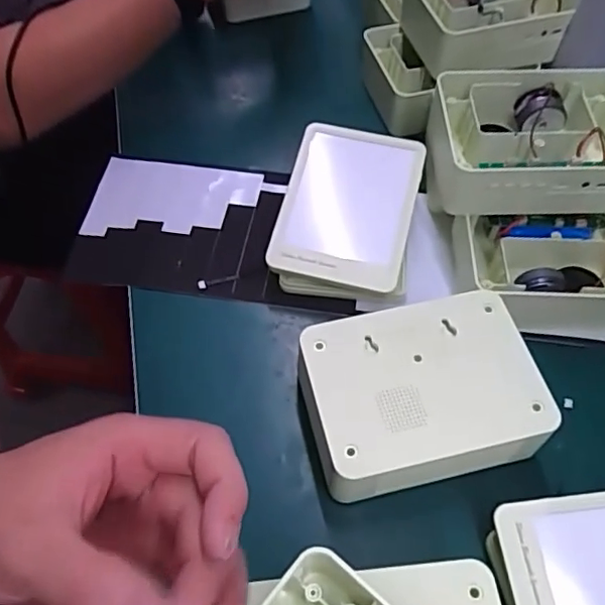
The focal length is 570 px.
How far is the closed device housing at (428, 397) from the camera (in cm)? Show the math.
Edges: (309, 420), (535, 362)
Real size ≈ 15.3 cm
Size in pixels = √((535 - 309)² + (420 - 362)²) = 233 px
Depth = focal length · real size / size in pixels = 570 · 15.3 / 233 = 37.4 cm
